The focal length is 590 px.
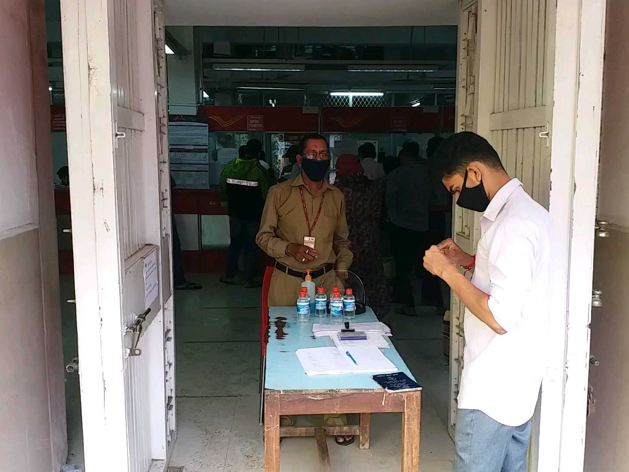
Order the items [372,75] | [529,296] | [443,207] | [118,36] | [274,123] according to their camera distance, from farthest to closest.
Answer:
[372,75] → [274,123] → [443,207] → [118,36] → [529,296]

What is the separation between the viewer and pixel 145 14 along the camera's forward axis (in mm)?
2657

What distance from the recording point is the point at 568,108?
1860 millimetres

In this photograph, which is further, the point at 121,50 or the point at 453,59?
the point at 453,59

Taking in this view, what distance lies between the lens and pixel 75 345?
16.0ft

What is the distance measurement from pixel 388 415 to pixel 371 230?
6.33ft

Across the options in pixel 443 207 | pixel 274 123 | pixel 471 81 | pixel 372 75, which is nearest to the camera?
pixel 471 81

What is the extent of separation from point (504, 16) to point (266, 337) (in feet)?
6.14

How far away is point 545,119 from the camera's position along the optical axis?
2105mm

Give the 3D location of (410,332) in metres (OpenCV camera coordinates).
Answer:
(0.89, 0.89, 5.46)

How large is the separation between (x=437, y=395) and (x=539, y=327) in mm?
2325

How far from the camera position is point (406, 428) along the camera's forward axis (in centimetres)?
212

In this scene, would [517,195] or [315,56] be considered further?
[315,56]

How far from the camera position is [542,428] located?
1971 millimetres

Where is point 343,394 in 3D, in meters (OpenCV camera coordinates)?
(0.10, 0.56, 2.09)

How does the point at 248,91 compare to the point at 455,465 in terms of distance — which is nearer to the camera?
the point at 455,465

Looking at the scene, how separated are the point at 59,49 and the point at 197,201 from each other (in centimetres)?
307

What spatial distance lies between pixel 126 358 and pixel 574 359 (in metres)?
1.50

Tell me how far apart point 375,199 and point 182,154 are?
436cm

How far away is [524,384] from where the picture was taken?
6.08 feet

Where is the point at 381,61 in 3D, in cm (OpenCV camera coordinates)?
(106, -277, 938)

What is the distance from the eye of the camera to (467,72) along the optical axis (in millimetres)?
3178

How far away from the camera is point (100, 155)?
180 cm
